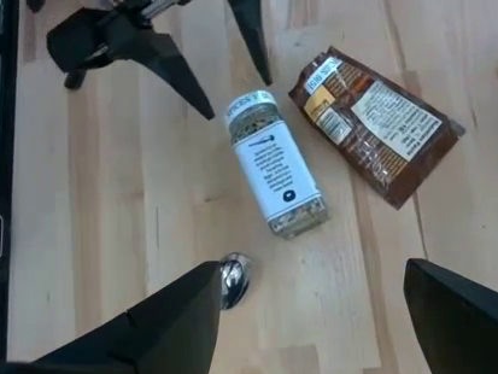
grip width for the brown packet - 3in
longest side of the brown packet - 5in
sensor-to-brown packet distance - 12in
